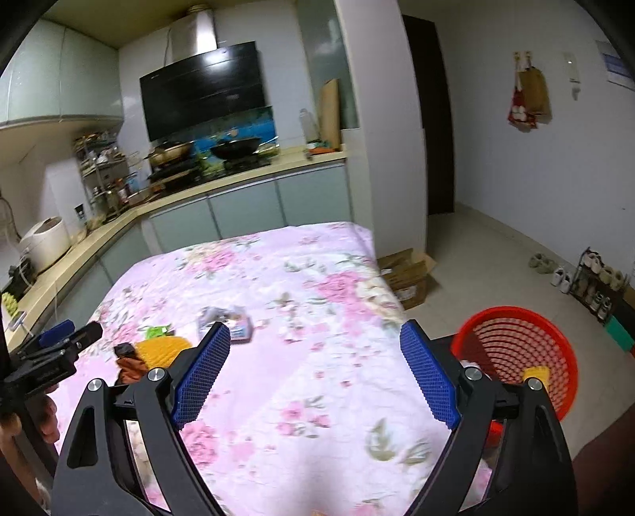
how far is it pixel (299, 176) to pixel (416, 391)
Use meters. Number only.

1.166

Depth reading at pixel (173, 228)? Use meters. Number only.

1.159

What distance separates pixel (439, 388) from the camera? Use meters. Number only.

0.068

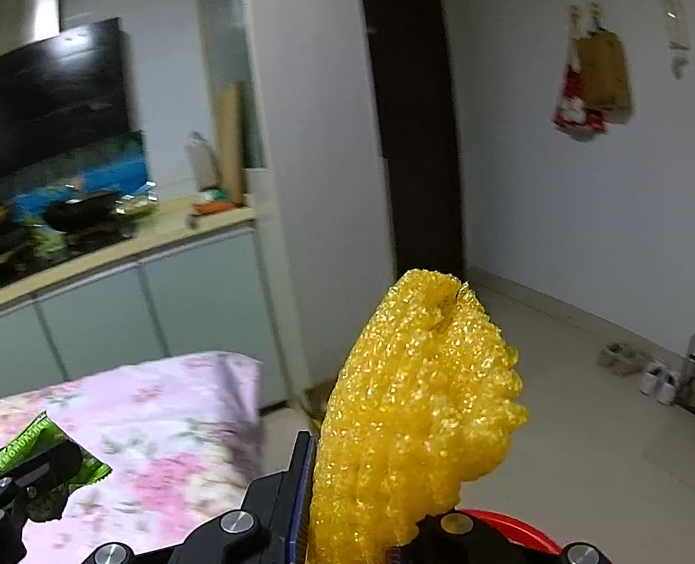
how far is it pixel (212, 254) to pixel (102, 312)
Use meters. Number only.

0.395

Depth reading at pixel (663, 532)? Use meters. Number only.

0.723

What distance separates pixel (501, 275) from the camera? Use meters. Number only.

2.328

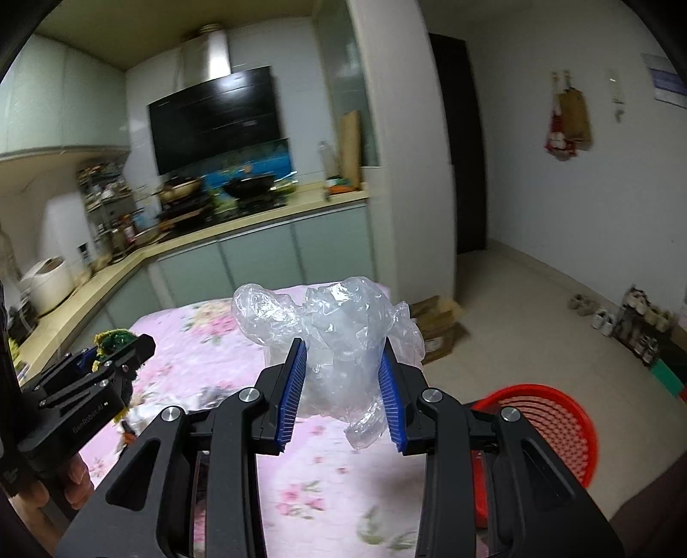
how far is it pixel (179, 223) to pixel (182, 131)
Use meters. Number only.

0.596

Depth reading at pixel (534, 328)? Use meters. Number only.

1.215

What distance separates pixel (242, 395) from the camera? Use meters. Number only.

0.070

